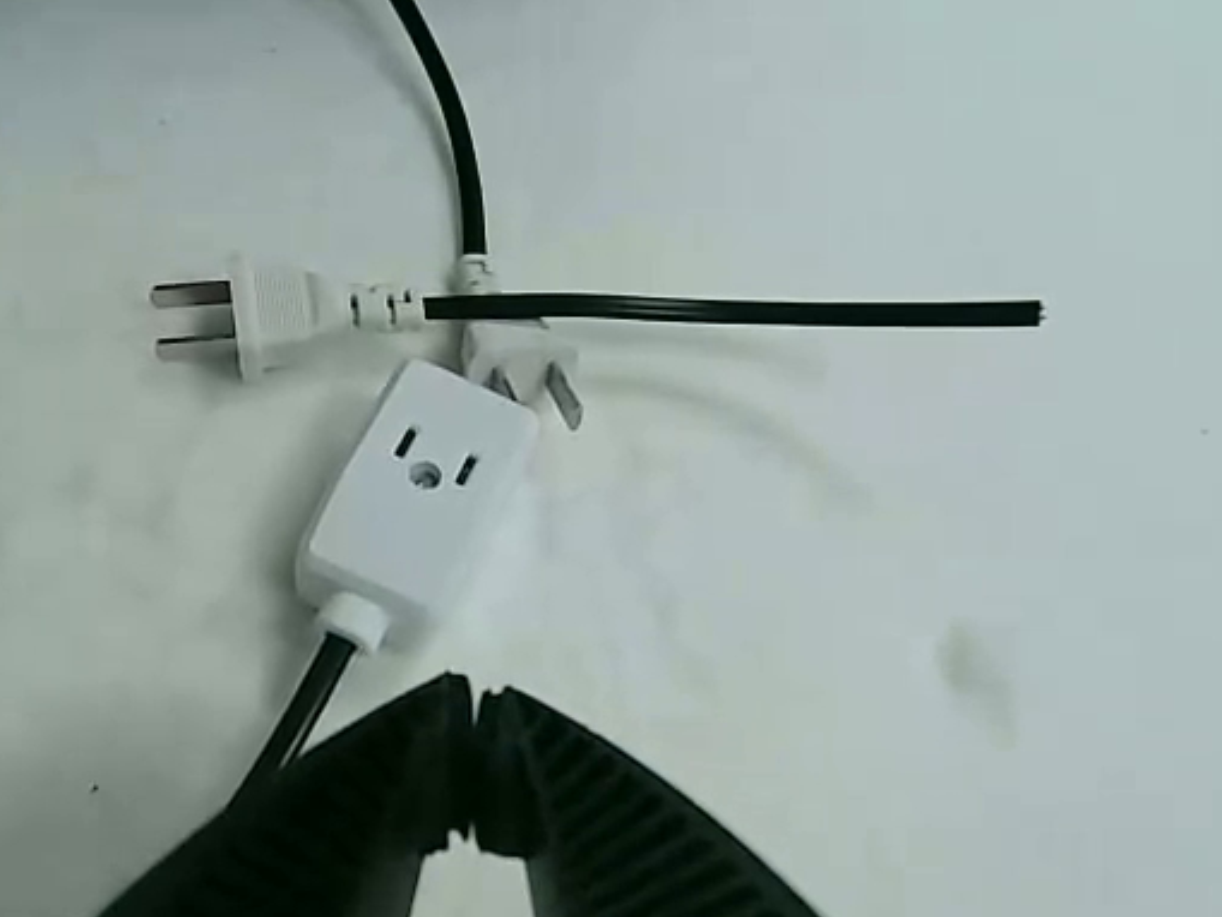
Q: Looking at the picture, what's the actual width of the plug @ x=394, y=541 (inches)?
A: I'd estimate 1.1 inches.
